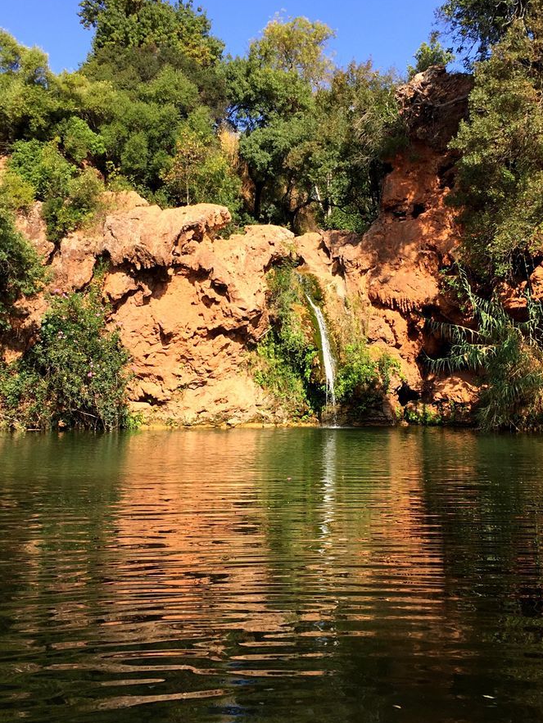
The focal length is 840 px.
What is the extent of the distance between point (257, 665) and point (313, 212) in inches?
1491

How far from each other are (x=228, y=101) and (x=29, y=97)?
1121cm

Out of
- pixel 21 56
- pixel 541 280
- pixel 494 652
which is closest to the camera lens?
pixel 494 652

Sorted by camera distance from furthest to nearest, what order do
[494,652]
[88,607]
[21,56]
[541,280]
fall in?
[21,56], [541,280], [88,607], [494,652]

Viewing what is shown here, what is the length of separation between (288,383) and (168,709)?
83.8 ft

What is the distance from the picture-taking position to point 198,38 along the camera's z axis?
46844mm

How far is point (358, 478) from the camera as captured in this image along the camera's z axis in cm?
1326

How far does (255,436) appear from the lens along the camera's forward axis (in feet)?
76.4

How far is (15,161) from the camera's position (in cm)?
3293

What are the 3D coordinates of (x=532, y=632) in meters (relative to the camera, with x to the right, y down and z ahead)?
(1.55, 1.60, 5.06)

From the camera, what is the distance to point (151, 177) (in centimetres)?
3569

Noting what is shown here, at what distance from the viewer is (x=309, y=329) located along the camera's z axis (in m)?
29.2

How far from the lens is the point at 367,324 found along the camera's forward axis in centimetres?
2957

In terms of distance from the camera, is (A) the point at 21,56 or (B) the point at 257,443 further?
(A) the point at 21,56

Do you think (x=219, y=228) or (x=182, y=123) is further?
(x=182, y=123)

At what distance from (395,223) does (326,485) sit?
64.5 feet

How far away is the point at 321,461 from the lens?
16072 mm

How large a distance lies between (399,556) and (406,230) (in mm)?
23491

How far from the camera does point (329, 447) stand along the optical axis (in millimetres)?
19353

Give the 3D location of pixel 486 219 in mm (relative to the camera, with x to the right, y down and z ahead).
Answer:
(6560, -4343, 25291)

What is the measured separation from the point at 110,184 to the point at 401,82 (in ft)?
41.1

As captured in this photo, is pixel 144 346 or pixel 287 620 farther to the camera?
pixel 144 346

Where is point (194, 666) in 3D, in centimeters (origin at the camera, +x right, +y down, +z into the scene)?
(-40, 157, 440)
